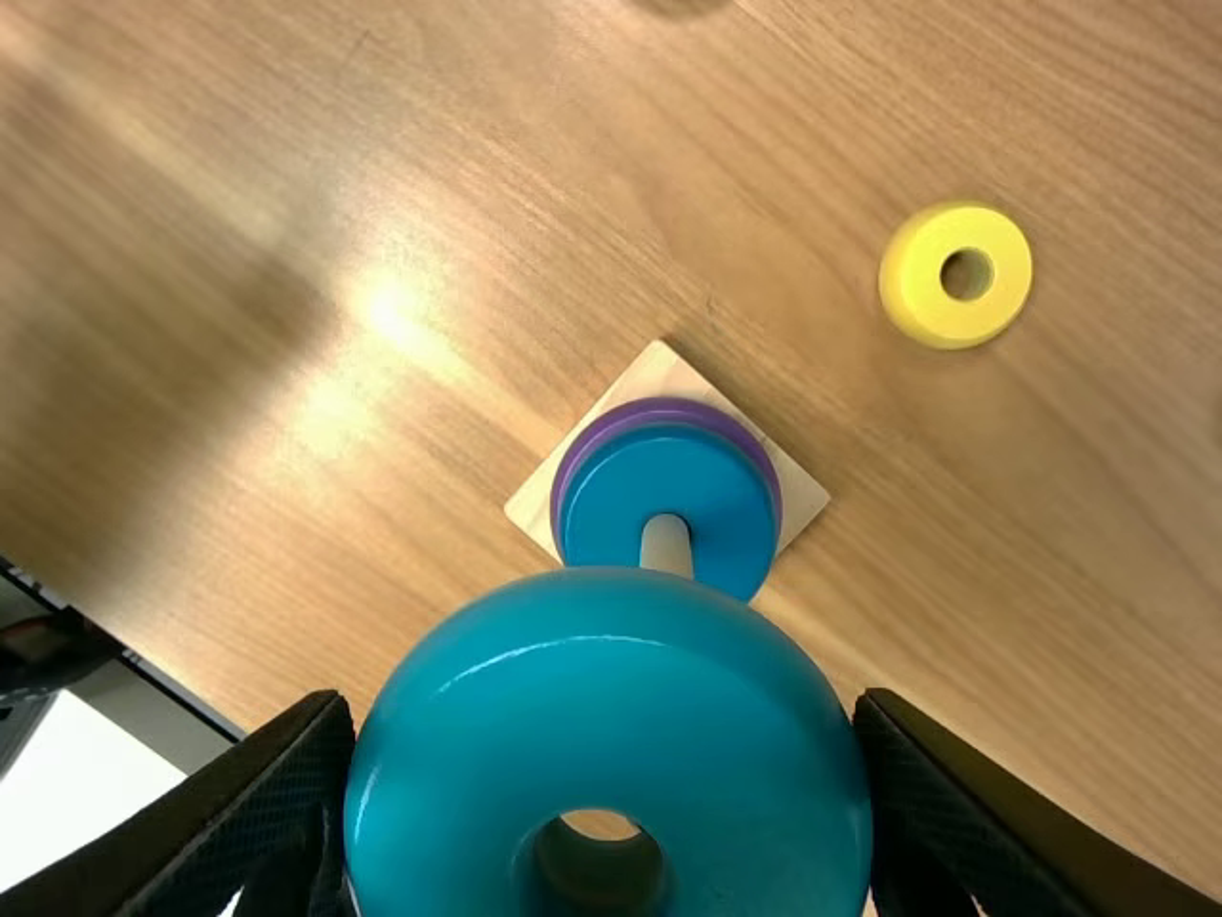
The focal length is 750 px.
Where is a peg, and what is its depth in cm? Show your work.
Location: (667, 545)
Endpoints: (642, 547), (690, 547)
Apparent span = 690 - 642 = 48 px
Physical span ≈ 1.3 cm
Distance = focal length × physical span / apparent span = 750 × 1.3 / 48 = 20.3 cm
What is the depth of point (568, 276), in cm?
27.0
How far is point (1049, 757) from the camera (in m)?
0.293
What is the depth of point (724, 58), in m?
0.253
